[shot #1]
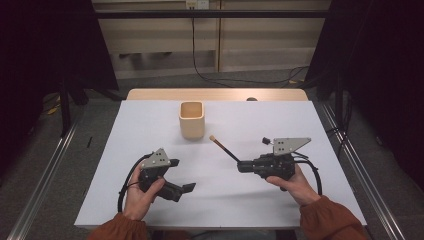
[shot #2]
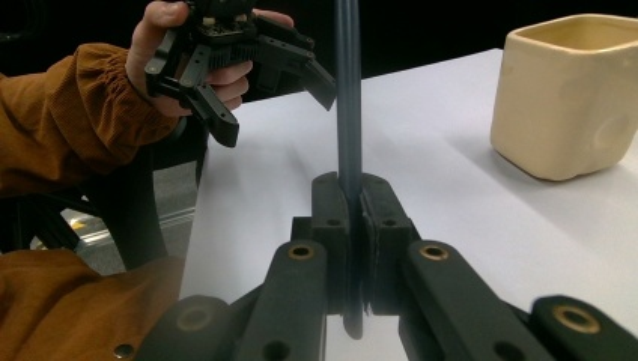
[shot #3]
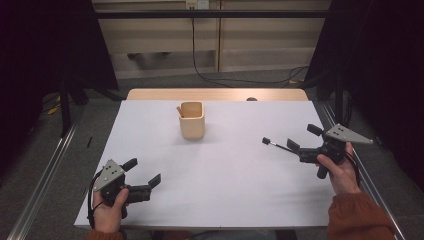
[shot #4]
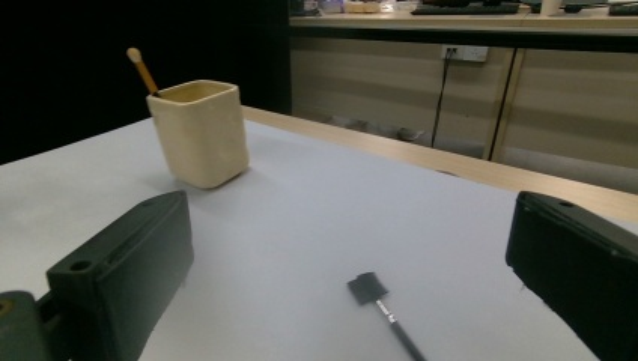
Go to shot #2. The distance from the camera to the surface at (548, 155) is twenty-six centimetres.
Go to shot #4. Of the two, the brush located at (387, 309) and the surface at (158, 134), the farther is the surface at (158, 134).
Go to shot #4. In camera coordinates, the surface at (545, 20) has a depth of one hundred seven centimetres.
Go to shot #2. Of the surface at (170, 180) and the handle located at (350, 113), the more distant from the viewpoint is the surface at (170, 180).
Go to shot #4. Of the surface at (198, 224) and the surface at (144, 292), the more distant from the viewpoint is the surface at (198, 224).
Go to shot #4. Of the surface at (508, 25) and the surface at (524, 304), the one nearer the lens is the surface at (524, 304).
